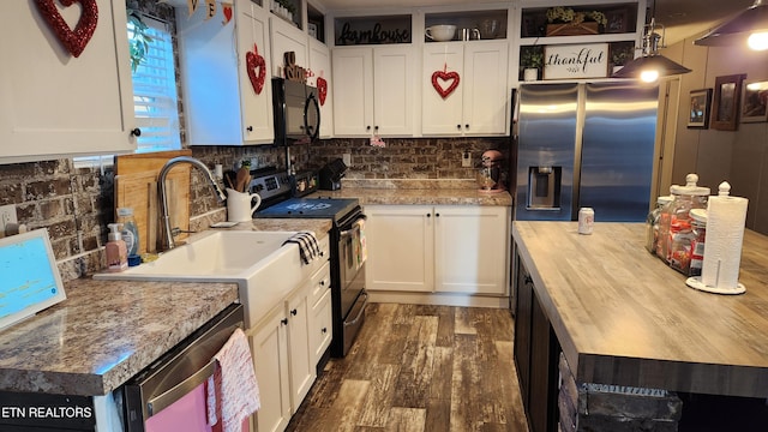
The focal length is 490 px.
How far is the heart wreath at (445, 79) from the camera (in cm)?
401.2
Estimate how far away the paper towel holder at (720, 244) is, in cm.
155.7
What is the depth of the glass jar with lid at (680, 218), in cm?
180.3
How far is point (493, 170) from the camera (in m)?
4.117
